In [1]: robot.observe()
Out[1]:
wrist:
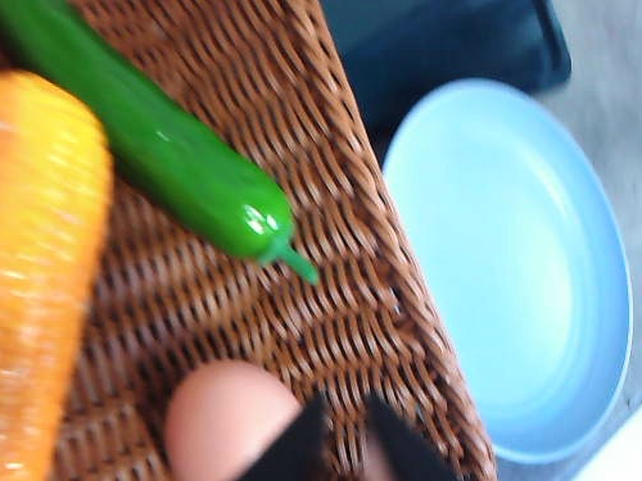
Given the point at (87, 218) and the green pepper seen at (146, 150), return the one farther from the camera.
The green pepper seen at (146, 150)

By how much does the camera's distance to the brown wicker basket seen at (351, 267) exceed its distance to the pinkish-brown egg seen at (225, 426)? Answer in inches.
About 1.8 inches

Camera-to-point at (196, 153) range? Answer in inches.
About 7.8 inches

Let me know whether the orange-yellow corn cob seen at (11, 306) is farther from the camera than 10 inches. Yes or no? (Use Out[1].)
No

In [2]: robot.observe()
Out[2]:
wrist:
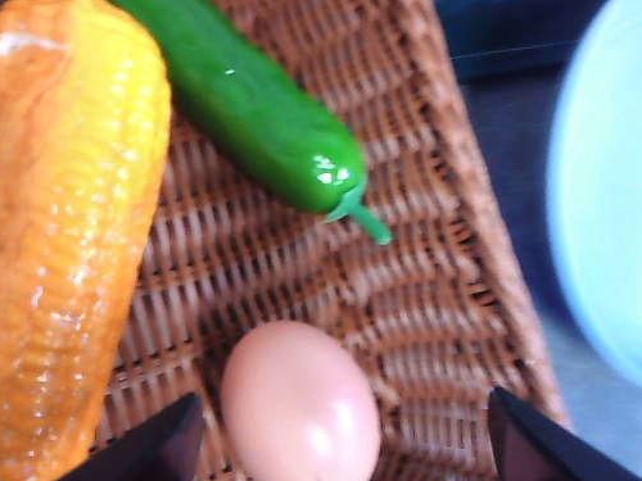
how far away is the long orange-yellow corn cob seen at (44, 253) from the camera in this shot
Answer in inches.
About 5.2 inches

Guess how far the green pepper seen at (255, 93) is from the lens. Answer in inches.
About 7.1 inches

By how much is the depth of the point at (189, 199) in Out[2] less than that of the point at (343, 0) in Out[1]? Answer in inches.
4.2 inches

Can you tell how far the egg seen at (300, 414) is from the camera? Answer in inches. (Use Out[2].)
About 6.1 inches

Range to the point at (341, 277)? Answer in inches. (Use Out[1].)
About 8.6 inches

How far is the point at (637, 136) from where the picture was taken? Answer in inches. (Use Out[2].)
About 12.1 inches

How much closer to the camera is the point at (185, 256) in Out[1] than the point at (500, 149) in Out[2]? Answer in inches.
2.2 inches

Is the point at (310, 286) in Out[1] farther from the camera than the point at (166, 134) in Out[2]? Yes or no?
Yes

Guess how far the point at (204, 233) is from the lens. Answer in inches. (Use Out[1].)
About 8.0 inches

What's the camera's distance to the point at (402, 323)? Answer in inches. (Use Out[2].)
About 8.2 inches

